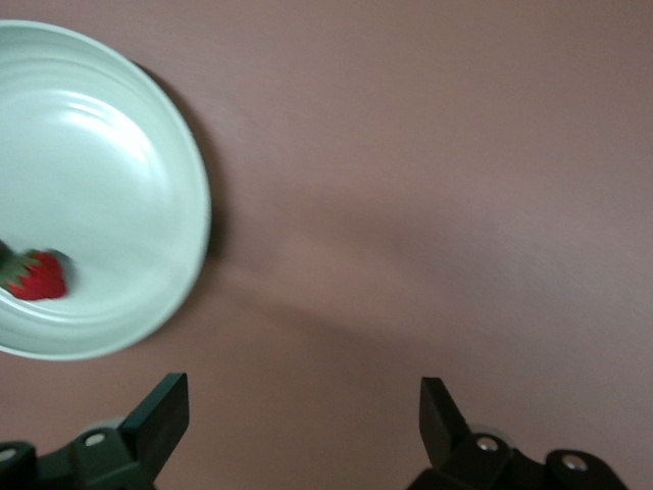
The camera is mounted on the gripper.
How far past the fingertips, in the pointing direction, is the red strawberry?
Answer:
around 8.2 centimetres
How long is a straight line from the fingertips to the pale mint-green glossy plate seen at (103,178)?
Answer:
around 19.3 centimetres
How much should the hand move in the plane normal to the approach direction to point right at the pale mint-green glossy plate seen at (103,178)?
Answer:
left: 13.5 centimetres, then up: 10.0 centimetres
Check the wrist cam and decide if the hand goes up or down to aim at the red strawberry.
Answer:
up
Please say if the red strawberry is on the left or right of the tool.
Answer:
left
